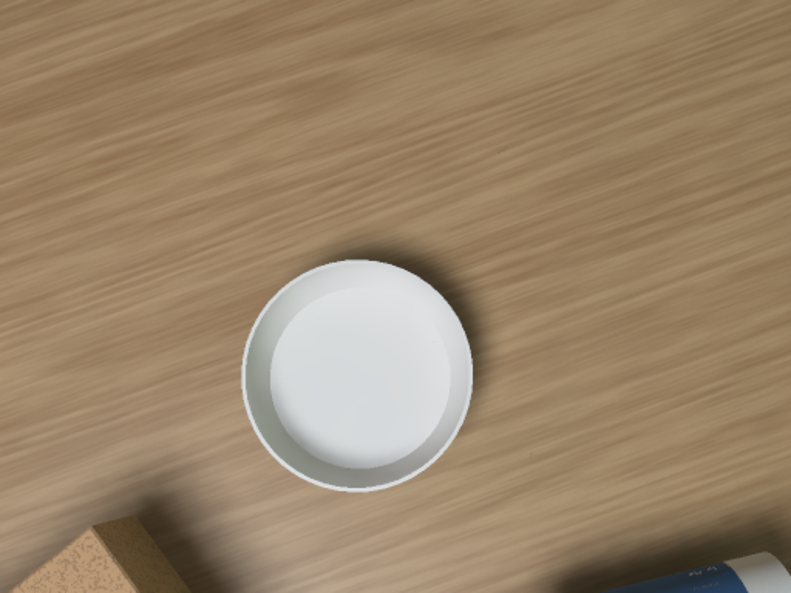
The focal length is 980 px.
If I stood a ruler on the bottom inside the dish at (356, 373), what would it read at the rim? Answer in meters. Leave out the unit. 0.017
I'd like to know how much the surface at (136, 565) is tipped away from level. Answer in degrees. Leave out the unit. 90
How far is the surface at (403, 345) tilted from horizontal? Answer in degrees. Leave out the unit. 0
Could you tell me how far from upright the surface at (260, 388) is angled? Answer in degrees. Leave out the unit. 23
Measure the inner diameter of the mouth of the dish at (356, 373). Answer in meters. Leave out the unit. 0.080
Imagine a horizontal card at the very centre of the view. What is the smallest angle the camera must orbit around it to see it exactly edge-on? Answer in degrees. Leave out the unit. 81
